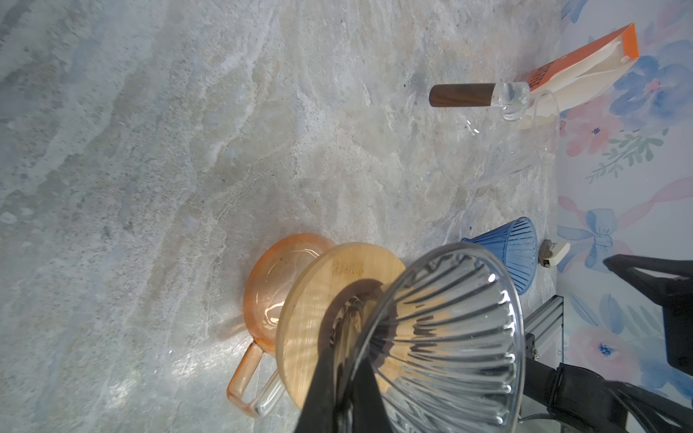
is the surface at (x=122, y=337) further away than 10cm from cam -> Yes.
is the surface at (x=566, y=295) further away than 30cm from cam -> Yes.
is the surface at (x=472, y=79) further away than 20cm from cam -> Yes.
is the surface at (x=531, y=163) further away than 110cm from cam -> No.
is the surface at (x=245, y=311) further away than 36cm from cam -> No.
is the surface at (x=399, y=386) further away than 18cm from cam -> No.
